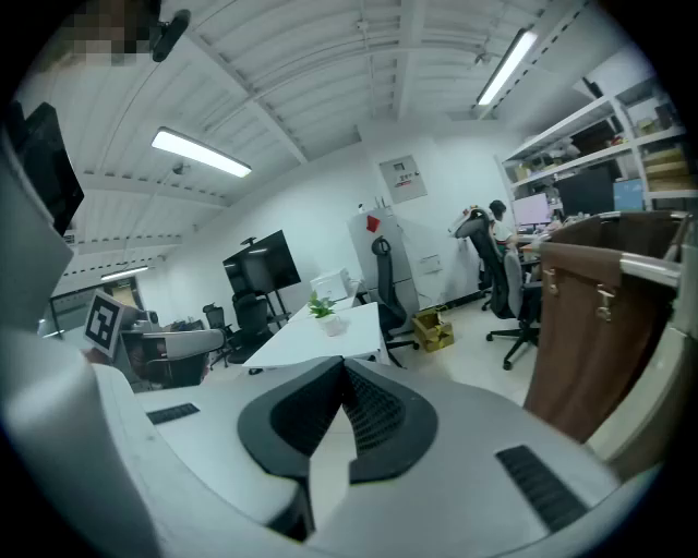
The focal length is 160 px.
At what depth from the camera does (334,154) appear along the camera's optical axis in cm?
217.7

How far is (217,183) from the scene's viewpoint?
206.5cm

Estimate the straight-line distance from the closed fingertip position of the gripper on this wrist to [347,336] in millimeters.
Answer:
779

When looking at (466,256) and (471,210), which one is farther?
(466,256)

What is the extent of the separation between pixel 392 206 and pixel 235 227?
107.36 inches

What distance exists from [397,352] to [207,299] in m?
3.925

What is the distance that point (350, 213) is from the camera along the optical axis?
2288 millimetres

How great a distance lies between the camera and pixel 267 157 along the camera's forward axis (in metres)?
1.991

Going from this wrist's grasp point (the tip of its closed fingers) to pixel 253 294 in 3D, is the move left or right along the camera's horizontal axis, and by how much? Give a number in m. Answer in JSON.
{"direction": "left", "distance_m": 1.243}

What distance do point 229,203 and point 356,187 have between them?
238.0 centimetres

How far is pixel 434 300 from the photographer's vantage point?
207.5 centimetres

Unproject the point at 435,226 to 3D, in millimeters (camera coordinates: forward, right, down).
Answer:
(1912, 1186, -651)

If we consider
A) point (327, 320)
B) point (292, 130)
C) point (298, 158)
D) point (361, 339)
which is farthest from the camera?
point (298, 158)

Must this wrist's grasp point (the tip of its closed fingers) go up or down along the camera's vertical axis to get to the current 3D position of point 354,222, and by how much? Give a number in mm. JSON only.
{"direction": "up", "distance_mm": 640}

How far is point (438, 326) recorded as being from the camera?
1.438 m

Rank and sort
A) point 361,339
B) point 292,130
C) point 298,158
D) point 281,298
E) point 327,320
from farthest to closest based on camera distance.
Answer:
point 281,298
point 298,158
point 292,130
point 327,320
point 361,339

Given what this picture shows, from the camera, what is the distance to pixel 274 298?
266.7 centimetres

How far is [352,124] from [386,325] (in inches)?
104.31

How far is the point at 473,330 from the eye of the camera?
1458 mm

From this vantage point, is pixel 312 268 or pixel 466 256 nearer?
pixel 466 256

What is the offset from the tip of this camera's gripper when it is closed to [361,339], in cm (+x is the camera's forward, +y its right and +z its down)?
(65.7, 9.3, 25.2)

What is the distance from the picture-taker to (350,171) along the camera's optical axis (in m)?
2.181

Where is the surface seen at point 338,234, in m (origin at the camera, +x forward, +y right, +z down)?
(2.377, -0.076, -0.615)

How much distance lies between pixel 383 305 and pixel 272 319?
1.529 m

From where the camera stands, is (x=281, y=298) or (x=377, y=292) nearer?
(x=377, y=292)

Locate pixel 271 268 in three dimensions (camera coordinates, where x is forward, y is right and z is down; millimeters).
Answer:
(2067, -960, -104)

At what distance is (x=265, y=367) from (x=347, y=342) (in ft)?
1.525
